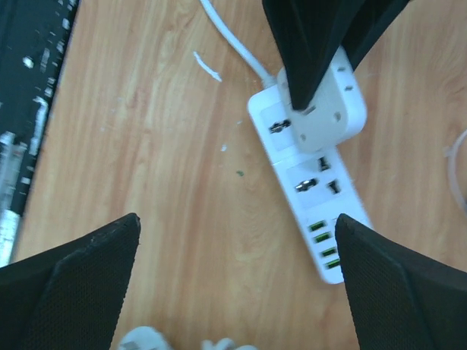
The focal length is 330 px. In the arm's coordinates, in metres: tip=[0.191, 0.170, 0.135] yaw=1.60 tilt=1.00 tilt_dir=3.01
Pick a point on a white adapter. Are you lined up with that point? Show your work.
White adapter: pixel (331, 121)
Spot straight below the gripper: (205, 220)
Error right in the picture ≈ 0.067 m
Error up in the picture ≈ 0.062 m
Picture right, in the arm's axes = (cos(yaw), sin(yaw)) = (cos(1.60), sin(1.60)) = (-0.029, 1.000)
Picture up, in the arm's axes = (-sin(yaw), cos(yaw)) = (-1.000, -0.029)
Move = error right * picture right + error up * picture up = 0.067 * (-0.029, 1.000) + 0.062 * (-1.000, -0.029) = (-0.064, 0.065) m
New position = tip + move = (0.191, 0.170) + (-0.064, 0.065) = (0.127, 0.235) m
Length of the move = sqrt((-0.064)^2 + 0.065^2) = 0.091 m
Lined up (within 0.02 m)? 0.091 >= 0.02, so no
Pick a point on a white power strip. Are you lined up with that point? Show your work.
White power strip: pixel (311, 173)
Spot straight below the gripper: (205, 220)
Error right in the picture ≈ 0.076 m
Error up in the picture ≈ 0.036 m
Picture right, in the arm's axes = (cos(yaw), sin(yaw)) = (cos(1.60), sin(1.60)) = (-0.029, 1.000)
Picture up, in the arm's axes = (-sin(yaw), cos(yaw)) = (-1.000, -0.029)
Move = error right * picture right + error up * picture up = 0.076 * (-0.029, 1.000) + 0.036 * (-1.000, -0.029) = (-0.038, 0.075) m
New position = tip + move = (0.191, 0.170) + (-0.038, 0.075) = (0.153, 0.245) m
Length of the move = sqrt((-0.038)^2 + 0.075^2) = 0.084 m
Lined up (within 0.02 m)? 0.084 >= 0.02, so no
